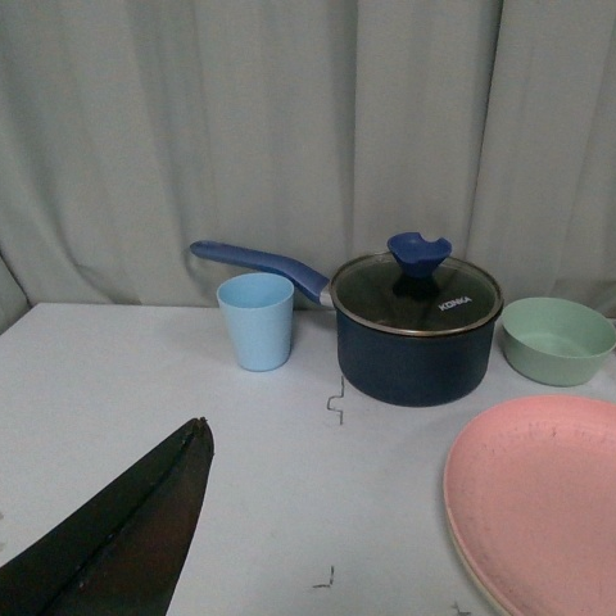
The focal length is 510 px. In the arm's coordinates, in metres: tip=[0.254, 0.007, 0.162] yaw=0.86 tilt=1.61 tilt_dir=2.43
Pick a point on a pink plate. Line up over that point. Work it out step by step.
Pink plate: at (551, 535)
Where the gripper would land: below the picture
Error right in the picture ≈ 0.135 m
Error up in the picture ≈ 0.170 m
Picture right, in the arm's axes = (cos(yaw), sin(yaw)) = (cos(0.86), sin(0.86)) = (0.652, 0.758)
Picture up, in the arm's axes = (-sin(yaw), cos(yaw)) = (-0.758, 0.652)
Move = error right × picture right + error up × picture up = 0.135 × (0.652, 0.758) + 0.170 × (-0.758, 0.652) = (-0.041, 0.213) m
Target = tip + move = (0.254, 0.007) + (-0.041, 0.213) = (0.213, 0.220) m
Distance to move = √((-0.041)² + 0.213²) = 0.217 m
Lined up already (within 0.02 m)? 0.217 ≥ 0.02, so no
